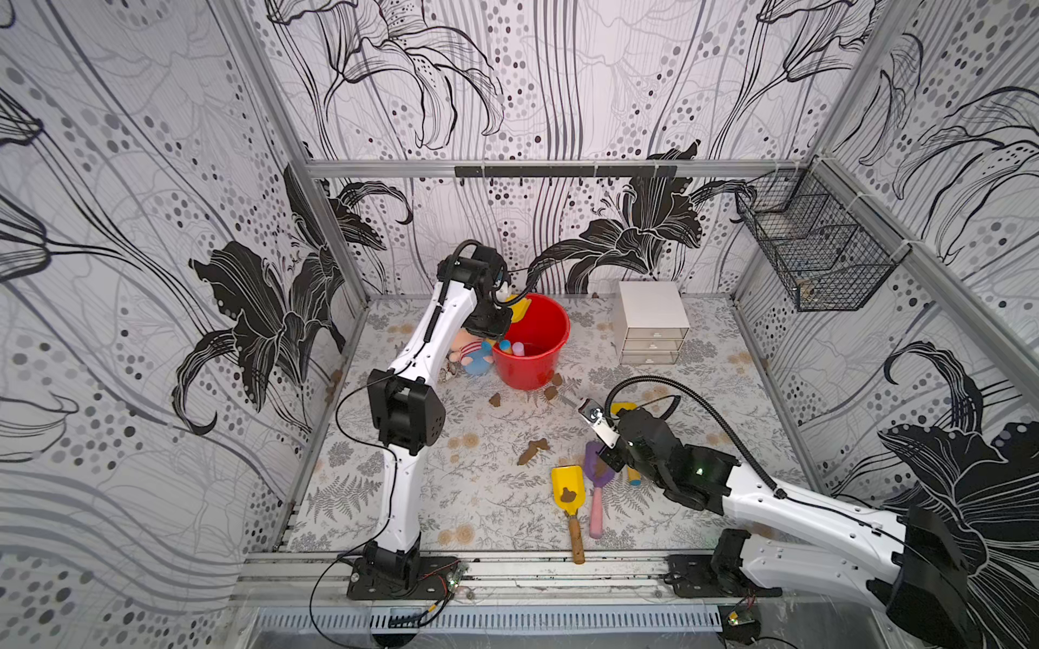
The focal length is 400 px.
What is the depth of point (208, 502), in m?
0.692
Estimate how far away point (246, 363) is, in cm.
77.2
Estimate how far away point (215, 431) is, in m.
0.702
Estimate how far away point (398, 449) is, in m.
0.595
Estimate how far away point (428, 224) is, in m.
1.076
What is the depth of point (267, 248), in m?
0.826
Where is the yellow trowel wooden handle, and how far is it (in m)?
(569, 482), 0.863 m
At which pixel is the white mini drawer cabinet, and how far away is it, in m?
(651, 324), 0.972 m
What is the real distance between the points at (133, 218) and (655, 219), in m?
1.045
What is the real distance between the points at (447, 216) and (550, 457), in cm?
67.4
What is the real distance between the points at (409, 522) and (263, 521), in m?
0.432
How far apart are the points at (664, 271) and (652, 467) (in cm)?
77.1
